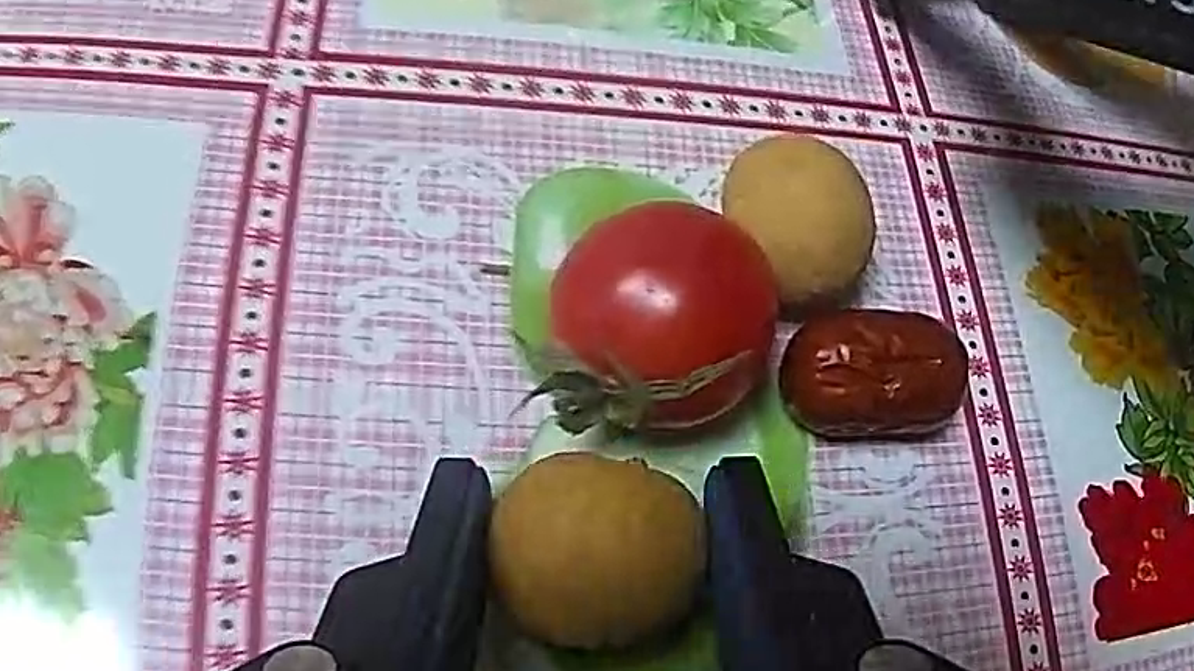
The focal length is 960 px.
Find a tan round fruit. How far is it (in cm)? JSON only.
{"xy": [593, 542], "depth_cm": 11.2}
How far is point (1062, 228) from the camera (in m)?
0.183
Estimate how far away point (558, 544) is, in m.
0.112
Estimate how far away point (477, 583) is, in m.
0.106
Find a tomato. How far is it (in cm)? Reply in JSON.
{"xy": [662, 304], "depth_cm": 12.6}
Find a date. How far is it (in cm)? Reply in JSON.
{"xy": [861, 374], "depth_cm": 13.8}
